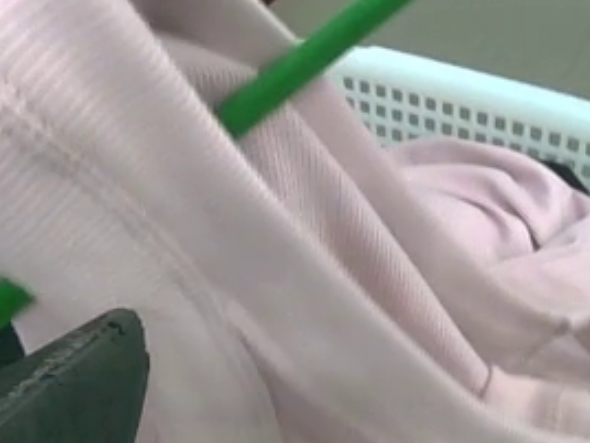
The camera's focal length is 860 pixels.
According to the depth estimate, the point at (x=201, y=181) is 145 mm from the camera.
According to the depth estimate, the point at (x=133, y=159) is 137 mm from the camera.
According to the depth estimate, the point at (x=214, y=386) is 181 mm from the camera.
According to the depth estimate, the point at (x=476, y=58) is 623 mm from the camera.
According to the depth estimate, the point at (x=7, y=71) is 123 mm from the camera.
